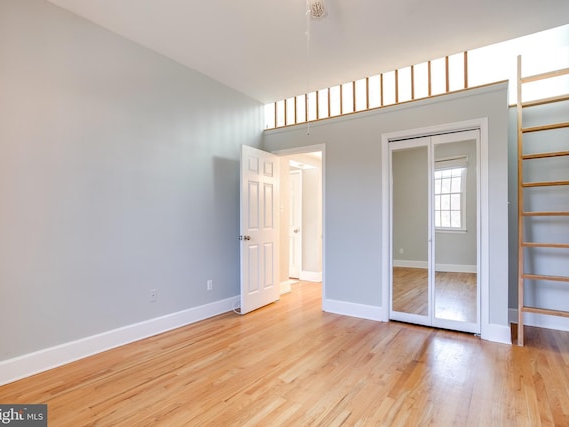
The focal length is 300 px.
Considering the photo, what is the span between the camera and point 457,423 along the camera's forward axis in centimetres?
167

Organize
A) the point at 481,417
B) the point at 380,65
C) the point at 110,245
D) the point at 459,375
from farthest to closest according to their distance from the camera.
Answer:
the point at 380,65 → the point at 110,245 → the point at 459,375 → the point at 481,417

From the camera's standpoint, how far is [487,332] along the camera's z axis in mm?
2809

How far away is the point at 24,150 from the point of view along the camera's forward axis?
231 centimetres

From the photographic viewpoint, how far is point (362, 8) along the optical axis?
2.38m

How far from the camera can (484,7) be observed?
2.31 meters

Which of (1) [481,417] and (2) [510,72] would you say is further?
(2) [510,72]

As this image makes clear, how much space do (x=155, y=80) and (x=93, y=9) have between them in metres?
0.72

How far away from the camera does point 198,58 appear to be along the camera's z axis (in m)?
3.22

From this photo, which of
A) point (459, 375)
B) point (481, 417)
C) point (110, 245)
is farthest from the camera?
point (110, 245)

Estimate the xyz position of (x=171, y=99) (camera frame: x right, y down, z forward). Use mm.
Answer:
(-1184, -1203, 3246)

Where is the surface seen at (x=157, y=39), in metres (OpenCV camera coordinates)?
(-1.19, -1.63, 2.90)

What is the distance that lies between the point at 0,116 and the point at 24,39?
2.03 ft

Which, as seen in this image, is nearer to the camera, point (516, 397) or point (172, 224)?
point (516, 397)

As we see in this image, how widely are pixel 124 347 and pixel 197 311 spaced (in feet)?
2.72

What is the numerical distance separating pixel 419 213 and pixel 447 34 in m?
1.73

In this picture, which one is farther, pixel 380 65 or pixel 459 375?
pixel 380 65

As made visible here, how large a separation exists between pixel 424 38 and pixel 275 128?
7.03ft

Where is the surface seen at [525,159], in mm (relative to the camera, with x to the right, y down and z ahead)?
(2515, -563, 3034)

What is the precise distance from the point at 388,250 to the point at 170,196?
8.06 feet

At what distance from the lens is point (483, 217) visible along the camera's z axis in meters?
2.84

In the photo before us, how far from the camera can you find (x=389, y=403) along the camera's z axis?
187cm

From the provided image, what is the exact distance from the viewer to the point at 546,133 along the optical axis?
307cm
